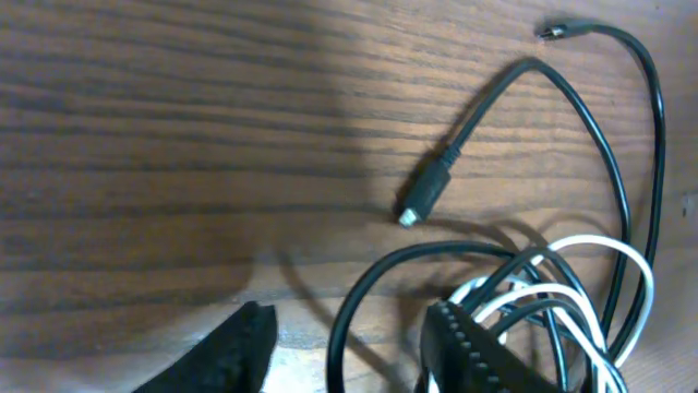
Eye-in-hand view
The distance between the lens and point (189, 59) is 100 millimetres.
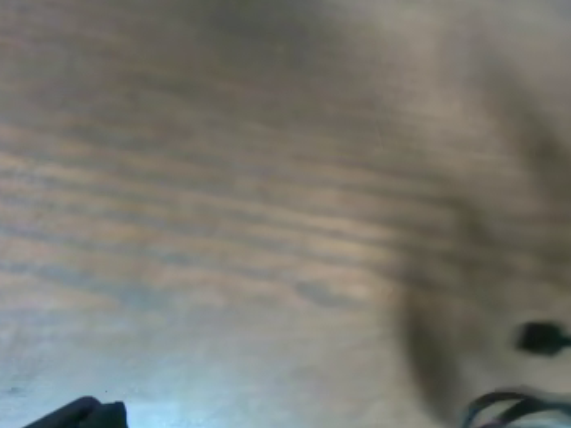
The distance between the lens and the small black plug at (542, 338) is 303 millimetres.
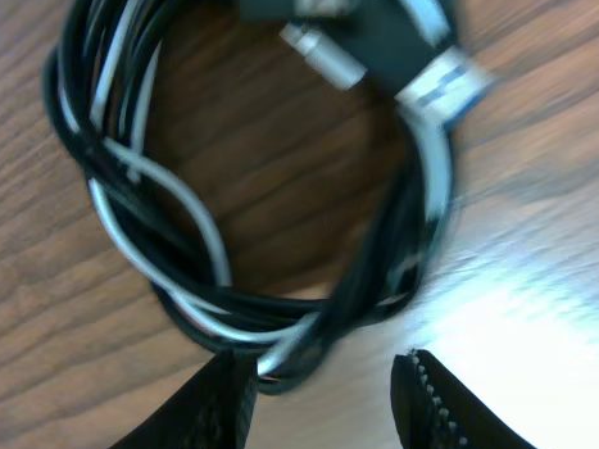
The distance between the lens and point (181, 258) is 128 millimetres.
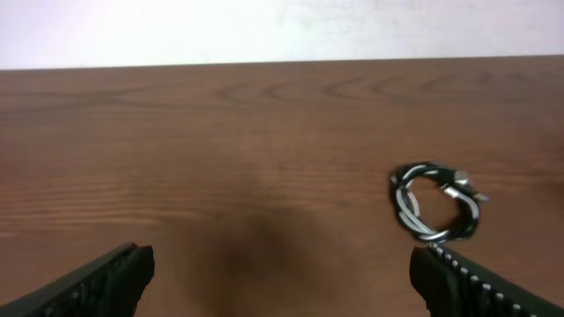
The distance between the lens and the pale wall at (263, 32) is 538 millimetres.
